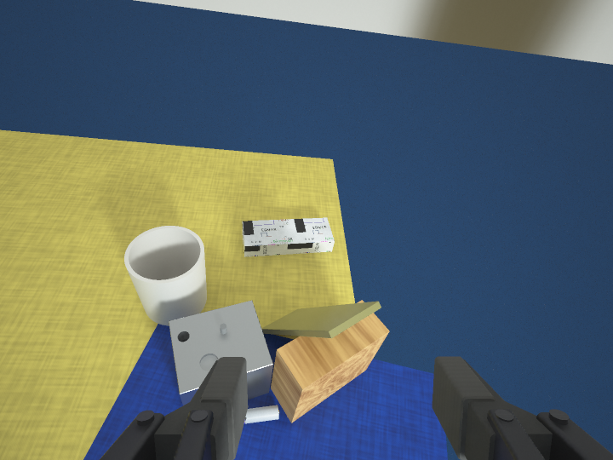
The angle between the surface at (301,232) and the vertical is 90 deg.
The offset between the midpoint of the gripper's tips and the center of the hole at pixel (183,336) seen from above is 7 inches.
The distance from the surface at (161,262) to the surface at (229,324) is 6 inches.
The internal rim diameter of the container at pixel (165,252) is 3 inches.
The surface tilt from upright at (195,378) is 90 deg.
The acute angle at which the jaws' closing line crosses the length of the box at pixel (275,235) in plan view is 11 deg.
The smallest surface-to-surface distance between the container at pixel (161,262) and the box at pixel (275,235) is 3 inches.
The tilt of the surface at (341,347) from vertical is 90 deg.
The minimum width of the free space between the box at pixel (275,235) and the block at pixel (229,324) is 5 inches.
